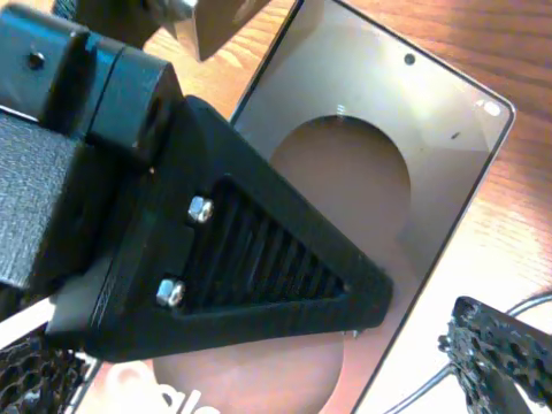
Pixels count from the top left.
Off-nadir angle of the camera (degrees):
40
